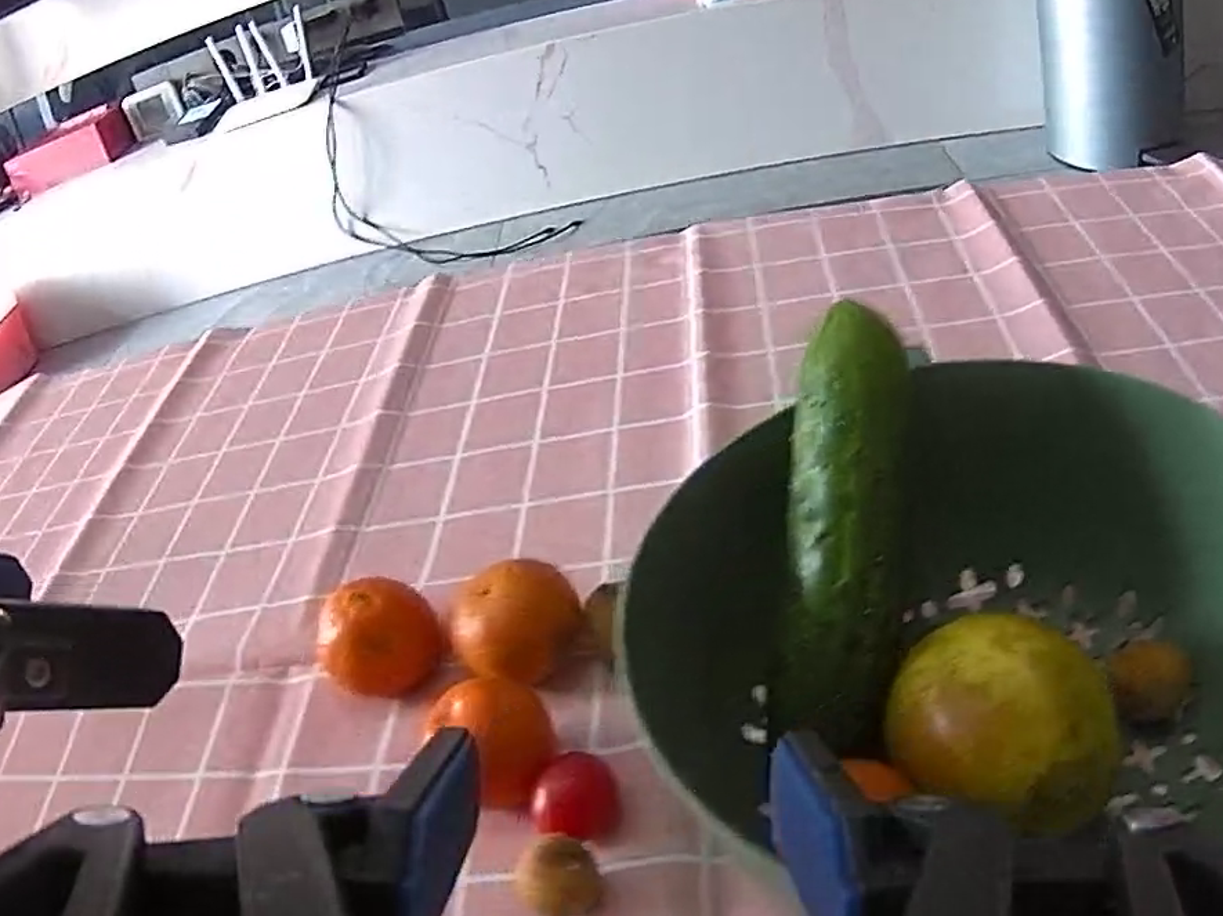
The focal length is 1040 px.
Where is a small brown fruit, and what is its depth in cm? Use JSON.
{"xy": [1150, 679], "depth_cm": 27.8}
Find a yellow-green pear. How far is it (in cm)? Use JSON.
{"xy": [1005, 724], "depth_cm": 23.9}
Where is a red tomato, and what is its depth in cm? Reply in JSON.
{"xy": [576, 796], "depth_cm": 29.9}
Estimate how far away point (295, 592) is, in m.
0.433
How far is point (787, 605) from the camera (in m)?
0.292
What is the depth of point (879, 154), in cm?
168.7
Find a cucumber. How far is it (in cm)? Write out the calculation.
Pixel: (846, 517)
Edges: (787, 524), (904, 532)
Size in the image = √((904 − 787)² + (532 − 524)²) = 117 px
Physical size ≈ 3.3 cm
Distance = focal length × physical size / size in the image = 1040 × 3.3 / 117 = 29.3 cm
